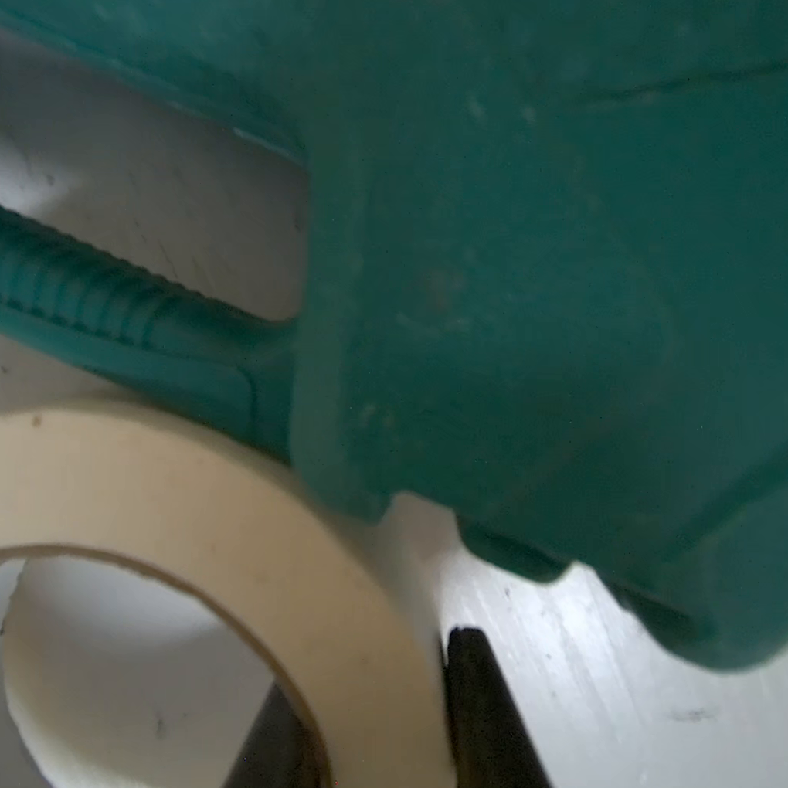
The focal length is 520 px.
> to point at the teal case at column 706, row 170 how must the gripper move in left right and up down
2.9 centimeters right and 8.2 centimeters up
> how do i move the hand so it points straight at the masking-tape roll at column 113, row 483, left/right and up/down
3.9 centimeters left and 4.6 centimeters up
